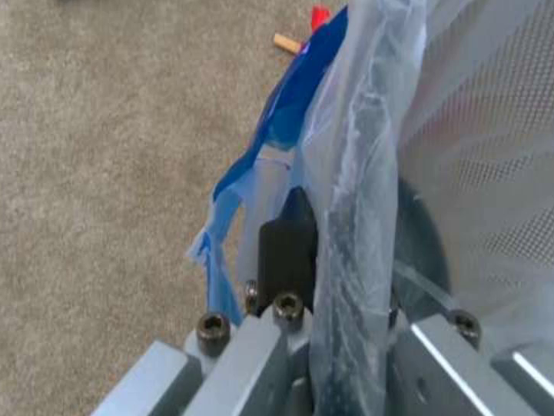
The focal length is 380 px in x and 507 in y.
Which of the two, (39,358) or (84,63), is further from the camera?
(84,63)

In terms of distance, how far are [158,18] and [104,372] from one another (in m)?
0.325

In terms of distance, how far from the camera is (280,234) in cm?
12.5

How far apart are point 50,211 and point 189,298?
160 mm

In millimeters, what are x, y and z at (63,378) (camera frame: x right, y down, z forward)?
(-201, 121, 347)

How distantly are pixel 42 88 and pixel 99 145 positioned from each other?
0.084 m

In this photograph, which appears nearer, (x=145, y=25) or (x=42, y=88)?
(x=42, y=88)

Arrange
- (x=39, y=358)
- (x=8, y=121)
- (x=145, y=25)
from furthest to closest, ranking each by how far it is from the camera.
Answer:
(x=145, y=25) > (x=8, y=121) > (x=39, y=358)

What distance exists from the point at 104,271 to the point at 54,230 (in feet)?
0.200

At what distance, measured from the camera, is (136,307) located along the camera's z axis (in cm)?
37.9

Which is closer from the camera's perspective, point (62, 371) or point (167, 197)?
point (62, 371)

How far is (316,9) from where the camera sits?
47.8 centimetres

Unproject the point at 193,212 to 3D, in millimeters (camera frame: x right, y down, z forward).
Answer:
(-94, 4, 420)

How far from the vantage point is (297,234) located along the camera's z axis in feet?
0.409

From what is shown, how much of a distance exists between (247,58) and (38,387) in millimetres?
359

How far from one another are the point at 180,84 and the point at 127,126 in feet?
0.243

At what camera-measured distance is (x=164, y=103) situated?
450mm

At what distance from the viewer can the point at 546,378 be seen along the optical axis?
3.00 inches

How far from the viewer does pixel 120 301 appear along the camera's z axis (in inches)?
14.87

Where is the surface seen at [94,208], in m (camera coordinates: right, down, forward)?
(-0.195, 0.001, 0.398)

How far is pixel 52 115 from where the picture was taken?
0.415m

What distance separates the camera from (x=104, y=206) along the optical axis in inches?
15.77

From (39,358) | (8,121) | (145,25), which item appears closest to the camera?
(39,358)
